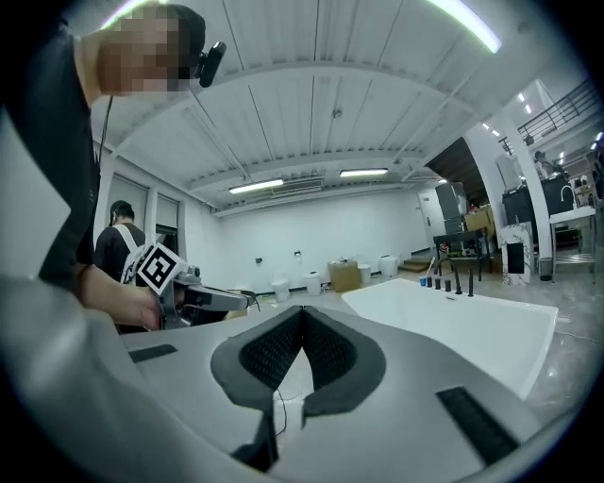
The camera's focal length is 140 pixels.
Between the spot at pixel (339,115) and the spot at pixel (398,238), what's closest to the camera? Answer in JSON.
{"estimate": "spot at pixel (339,115)"}
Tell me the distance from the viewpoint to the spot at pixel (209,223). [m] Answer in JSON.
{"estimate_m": 3.46}
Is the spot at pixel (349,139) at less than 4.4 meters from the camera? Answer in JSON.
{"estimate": true}
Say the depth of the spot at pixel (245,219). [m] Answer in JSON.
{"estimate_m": 4.06}
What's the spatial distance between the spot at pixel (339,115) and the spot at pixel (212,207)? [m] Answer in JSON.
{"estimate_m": 3.87}
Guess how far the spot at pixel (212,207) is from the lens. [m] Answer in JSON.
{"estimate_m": 3.68}
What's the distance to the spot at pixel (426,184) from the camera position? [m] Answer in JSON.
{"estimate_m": 4.14}
